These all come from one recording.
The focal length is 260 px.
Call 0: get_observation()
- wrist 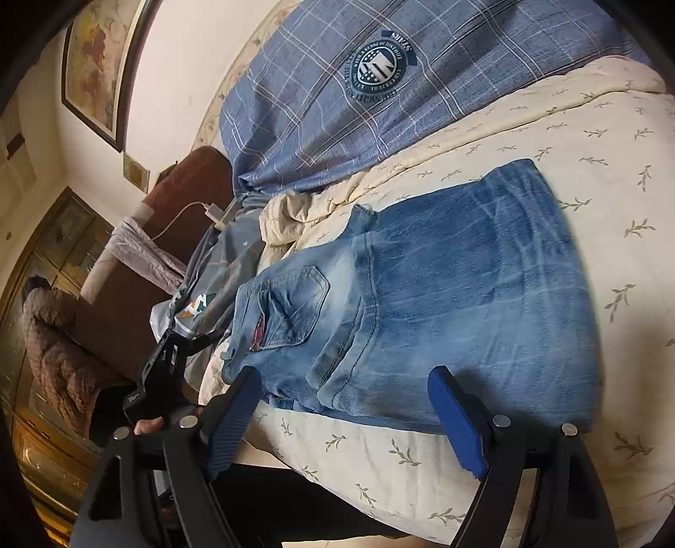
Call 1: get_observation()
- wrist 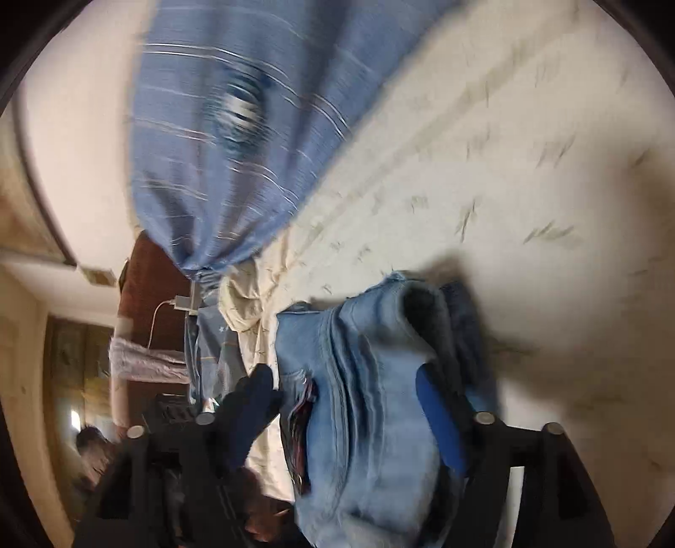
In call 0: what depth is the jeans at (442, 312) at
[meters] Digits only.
0.162
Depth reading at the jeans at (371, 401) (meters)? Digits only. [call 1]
0.137
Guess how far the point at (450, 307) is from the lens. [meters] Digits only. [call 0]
0.159
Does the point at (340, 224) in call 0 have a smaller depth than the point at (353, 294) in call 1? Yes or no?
no
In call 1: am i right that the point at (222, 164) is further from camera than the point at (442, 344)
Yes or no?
yes
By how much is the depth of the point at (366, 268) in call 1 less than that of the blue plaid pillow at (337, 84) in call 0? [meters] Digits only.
0.174
